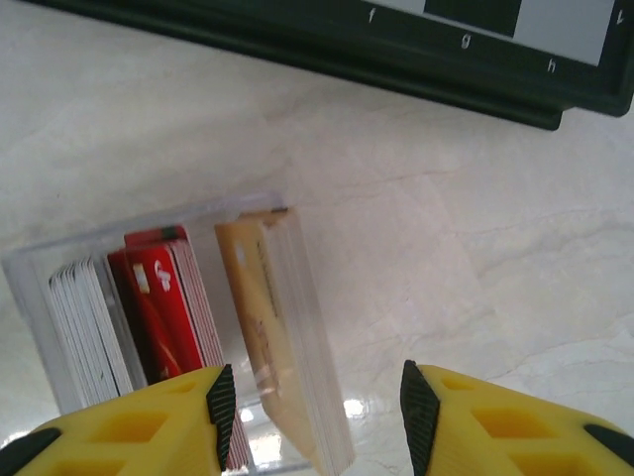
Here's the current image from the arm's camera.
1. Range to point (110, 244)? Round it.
That's 18 cm.
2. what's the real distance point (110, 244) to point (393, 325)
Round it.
About 15 cm apart.
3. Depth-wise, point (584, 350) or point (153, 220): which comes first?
It's point (153, 220).
